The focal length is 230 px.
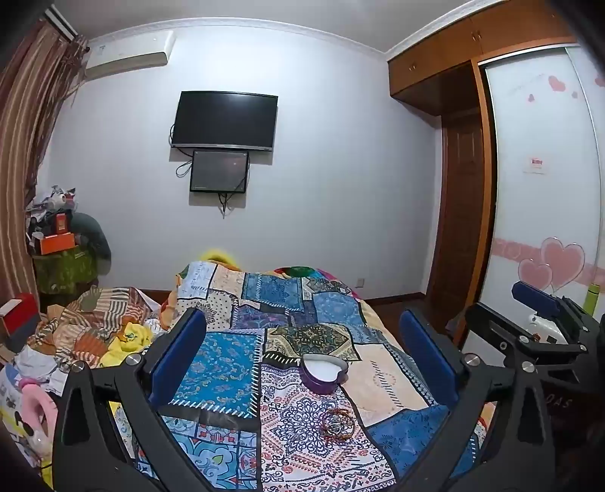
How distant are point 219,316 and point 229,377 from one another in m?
0.39

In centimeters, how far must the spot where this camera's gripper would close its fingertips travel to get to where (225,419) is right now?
30.1

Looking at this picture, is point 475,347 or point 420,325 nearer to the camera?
point 420,325

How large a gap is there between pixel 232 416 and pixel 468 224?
2.18m

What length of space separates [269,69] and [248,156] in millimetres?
773

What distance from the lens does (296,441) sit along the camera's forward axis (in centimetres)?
25.1

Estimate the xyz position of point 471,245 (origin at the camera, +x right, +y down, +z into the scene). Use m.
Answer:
(1.479, 0.009, 1.653)

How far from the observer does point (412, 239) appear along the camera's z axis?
2144 millimetres

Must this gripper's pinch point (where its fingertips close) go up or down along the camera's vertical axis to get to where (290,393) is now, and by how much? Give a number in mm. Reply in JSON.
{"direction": "down", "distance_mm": 239}

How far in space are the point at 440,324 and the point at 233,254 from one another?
72.01 inches

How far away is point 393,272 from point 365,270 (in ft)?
1.16

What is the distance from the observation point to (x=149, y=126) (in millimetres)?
1266

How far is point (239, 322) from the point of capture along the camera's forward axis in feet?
2.44

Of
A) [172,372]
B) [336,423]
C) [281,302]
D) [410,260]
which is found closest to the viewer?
[172,372]

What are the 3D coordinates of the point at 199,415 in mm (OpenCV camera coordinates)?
(-159, 265, 259)

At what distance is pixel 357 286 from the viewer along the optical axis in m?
2.05

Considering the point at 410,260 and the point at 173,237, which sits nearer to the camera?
the point at 173,237

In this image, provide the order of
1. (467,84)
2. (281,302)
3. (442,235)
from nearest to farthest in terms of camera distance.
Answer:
(281,302) < (467,84) < (442,235)

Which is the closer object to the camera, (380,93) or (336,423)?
(336,423)

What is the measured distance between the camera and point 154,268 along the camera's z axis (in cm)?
148.2

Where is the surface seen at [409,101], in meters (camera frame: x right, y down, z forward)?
(1.037, -1.378, 1.777)

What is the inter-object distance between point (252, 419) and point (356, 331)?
1.352 feet

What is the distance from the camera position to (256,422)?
28.3cm

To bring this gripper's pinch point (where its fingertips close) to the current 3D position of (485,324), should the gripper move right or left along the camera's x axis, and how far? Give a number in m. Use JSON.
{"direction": "right", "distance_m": 0.115}

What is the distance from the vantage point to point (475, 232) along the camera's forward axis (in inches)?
63.27

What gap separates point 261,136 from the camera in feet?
4.85

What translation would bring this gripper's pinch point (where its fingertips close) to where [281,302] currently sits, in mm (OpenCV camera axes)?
(-87, 204, 797)
